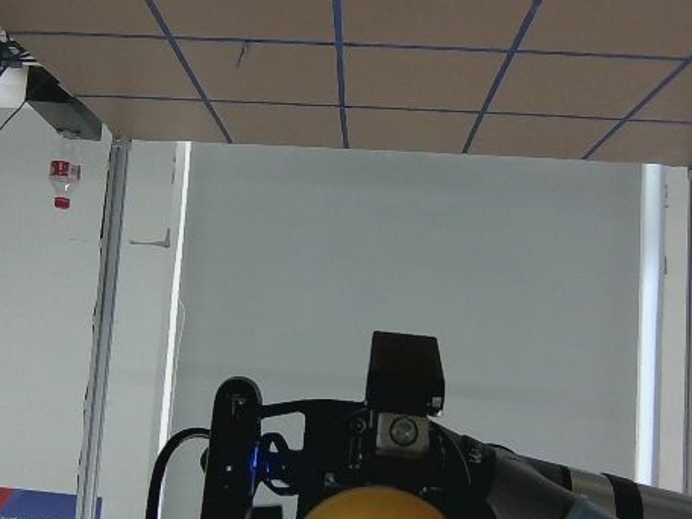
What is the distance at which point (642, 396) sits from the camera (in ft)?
7.804

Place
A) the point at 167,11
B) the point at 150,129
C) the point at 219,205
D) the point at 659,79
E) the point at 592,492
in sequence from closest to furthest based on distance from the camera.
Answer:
1. the point at 592,492
2. the point at 167,11
3. the point at 659,79
4. the point at 150,129
5. the point at 219,205

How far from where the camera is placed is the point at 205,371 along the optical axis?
8.178 feet

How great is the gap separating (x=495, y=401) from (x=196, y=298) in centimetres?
111.0

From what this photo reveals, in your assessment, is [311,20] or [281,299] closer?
[311,20]

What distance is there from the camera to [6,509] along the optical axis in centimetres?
254.0

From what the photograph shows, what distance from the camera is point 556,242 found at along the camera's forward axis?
8.068 ft

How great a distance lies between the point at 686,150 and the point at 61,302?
2.139 m

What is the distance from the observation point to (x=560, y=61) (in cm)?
101.8

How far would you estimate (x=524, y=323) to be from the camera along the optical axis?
2.434 meters

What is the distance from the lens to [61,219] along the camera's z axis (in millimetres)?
2637

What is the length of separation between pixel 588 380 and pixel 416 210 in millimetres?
820

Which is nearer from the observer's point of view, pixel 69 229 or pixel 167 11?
pixel 167 11

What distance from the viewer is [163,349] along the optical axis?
251.6 centimetres

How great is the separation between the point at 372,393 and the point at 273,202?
2289 mm

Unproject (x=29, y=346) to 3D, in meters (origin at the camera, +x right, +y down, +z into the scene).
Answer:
(-1.187, 0.327, 2.593)

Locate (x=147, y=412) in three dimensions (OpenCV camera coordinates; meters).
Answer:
(-0.717, 0.552, 2.509)

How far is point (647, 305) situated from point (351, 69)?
172.5 centimetres

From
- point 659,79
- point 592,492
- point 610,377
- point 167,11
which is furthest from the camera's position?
point 610,377

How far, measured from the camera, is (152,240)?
100.44 inches

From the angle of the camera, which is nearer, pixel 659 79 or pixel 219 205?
pixel 659 79

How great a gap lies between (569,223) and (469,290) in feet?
1.345

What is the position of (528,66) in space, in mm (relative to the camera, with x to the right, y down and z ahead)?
(262, -278, 1040)
